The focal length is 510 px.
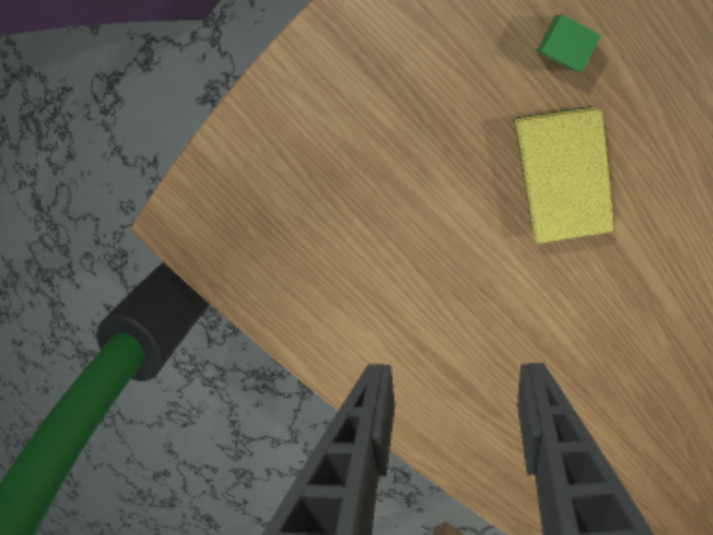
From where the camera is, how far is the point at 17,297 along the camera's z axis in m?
1.536

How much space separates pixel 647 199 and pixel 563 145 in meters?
0.102

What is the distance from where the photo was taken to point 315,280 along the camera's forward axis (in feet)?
1.603

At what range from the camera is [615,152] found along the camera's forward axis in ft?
1.264

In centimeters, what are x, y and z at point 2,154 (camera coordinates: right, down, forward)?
(-109.7, -37.3, 131.4)

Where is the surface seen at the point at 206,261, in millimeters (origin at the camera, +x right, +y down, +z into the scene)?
(-150, -8, 501)

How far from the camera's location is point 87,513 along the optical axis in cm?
206.3

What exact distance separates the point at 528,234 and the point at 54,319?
1631mm

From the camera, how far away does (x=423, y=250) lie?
17.97 inches

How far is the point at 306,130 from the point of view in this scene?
0.429 meters

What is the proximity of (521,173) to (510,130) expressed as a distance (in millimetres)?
38

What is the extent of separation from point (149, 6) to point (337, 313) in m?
0.718

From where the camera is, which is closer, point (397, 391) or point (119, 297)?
point (397, 391)

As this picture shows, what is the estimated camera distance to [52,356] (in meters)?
1.621

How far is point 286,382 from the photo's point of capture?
1471 mm

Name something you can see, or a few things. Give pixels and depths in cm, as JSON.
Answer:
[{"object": "sponge", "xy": [565, 173], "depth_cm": 37.7}, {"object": "block", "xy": [569, 43], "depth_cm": 32.9}]
